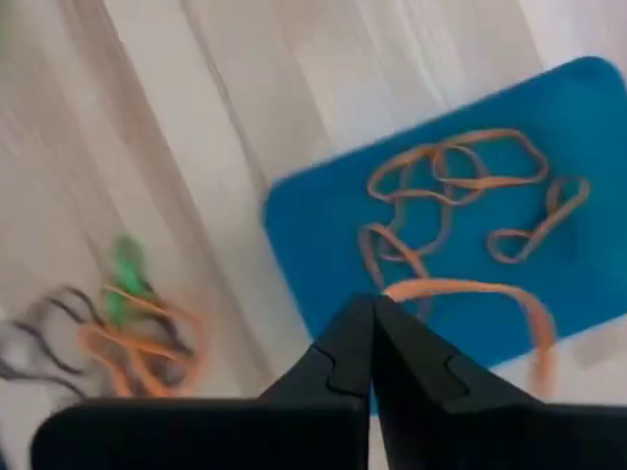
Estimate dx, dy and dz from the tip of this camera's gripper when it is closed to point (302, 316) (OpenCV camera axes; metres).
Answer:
(-0.022, 0.031, 0.152)

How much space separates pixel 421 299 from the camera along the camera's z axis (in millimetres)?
268

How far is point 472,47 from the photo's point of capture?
0.258 metres

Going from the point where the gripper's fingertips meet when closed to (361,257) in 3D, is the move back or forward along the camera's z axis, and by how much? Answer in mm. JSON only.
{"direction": "forward", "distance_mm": 158}

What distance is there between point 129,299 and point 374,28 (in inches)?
8.99

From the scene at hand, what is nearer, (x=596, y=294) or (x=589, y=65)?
(x=589, y=65)

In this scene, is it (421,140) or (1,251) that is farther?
(1,251)

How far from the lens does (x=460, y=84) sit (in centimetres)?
26.0

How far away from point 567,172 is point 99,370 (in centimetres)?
32.0

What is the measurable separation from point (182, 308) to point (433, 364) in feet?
0.763

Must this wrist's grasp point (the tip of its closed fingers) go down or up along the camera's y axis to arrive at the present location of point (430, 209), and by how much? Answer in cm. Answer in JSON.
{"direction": "up", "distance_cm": 3.5}

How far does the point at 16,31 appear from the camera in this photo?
26.6 cm

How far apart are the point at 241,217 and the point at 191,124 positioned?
0.065 meters

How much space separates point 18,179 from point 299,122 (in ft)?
0.589

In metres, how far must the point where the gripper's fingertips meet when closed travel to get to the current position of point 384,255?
0.160

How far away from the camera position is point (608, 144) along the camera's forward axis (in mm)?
213

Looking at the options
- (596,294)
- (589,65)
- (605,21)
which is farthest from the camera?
(605,21)

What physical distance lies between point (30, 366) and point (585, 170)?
1.197 ft

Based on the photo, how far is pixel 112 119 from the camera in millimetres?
268

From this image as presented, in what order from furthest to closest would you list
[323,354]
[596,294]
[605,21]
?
[605,21] > [596,294] > [323,354]

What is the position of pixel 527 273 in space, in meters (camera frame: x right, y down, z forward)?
(0.136, 0.025, 0.264)

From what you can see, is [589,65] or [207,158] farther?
[207,158]

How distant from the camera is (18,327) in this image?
0.279 metres

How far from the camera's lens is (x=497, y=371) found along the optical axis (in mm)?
272

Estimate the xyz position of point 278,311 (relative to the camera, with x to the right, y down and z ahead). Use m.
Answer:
(-0.022, 0.049, 0.273)

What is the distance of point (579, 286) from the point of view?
0.797ft

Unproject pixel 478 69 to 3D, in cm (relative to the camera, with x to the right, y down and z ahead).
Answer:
(10.3, -10.3, 25.9)
